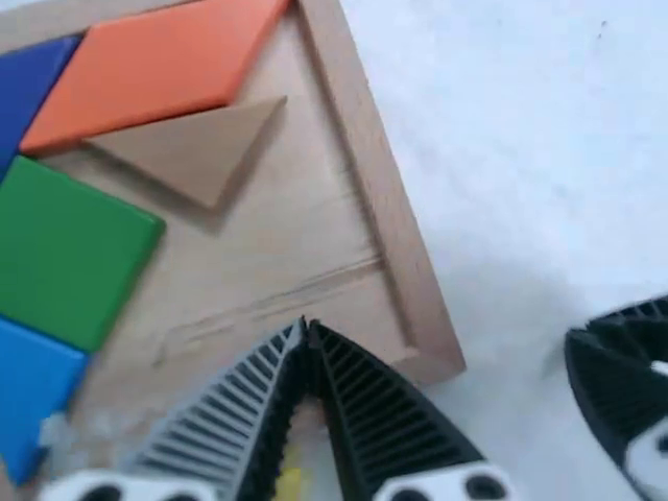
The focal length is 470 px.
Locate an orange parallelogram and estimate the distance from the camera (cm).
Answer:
(158, 57), 12.4 cm

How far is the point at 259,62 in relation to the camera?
129 millimetres

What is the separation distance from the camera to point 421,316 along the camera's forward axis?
0.427 feet

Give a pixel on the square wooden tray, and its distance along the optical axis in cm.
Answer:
[391,219], 13.0 cm

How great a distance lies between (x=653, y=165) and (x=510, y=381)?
78mm

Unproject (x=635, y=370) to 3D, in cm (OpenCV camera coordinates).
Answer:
(6.2, 2.4, 9.7)

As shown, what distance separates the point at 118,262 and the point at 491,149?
10.8 centimetres

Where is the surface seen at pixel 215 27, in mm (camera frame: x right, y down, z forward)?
(-31, -59, 125)

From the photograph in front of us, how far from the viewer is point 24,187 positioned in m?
0.121

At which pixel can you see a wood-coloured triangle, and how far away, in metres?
(193,151), 0.125 metres

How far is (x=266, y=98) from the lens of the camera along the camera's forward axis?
129mm

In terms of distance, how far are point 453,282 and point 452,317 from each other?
0.010 m

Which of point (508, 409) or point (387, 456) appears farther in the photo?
point (508, 409)

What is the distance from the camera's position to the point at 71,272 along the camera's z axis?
122 mm

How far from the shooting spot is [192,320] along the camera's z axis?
0.127 metres

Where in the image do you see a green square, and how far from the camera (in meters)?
(63,252), 0.122 meters

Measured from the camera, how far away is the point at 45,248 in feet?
0.400

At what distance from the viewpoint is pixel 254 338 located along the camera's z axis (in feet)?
0.420

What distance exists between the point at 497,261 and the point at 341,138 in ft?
0.187

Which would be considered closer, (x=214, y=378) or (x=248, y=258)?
(x=214, y=378)

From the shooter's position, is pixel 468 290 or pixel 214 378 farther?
pixel 468 290
